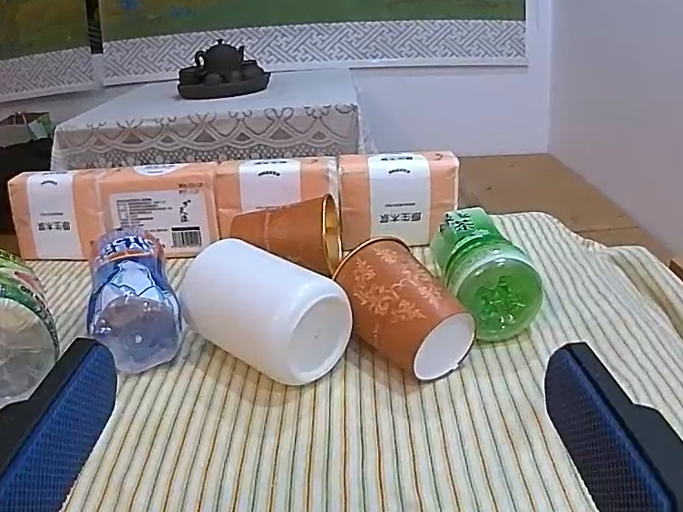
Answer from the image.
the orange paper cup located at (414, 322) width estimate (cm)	6.0
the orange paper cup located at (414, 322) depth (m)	0.325
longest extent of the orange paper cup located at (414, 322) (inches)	4.1
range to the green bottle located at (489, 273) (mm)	359
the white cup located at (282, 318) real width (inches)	2.7
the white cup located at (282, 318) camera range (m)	0.313
